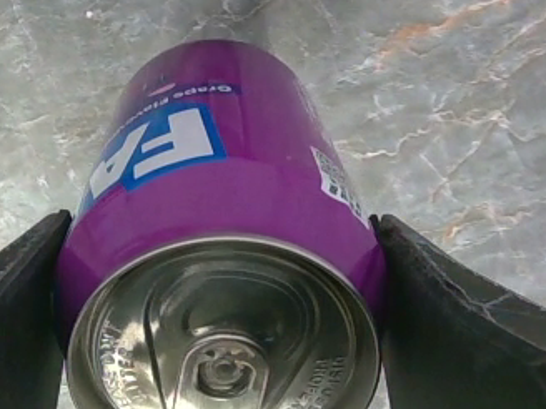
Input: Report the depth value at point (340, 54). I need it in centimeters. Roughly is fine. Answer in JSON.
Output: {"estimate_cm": 26}
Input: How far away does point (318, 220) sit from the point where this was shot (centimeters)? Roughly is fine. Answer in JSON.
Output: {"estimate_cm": 11}
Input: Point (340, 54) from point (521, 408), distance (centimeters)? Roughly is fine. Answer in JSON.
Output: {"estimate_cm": 20}
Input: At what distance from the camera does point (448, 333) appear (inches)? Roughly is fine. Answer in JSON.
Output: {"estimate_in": 4}
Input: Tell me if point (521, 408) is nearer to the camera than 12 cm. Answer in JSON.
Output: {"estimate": true}
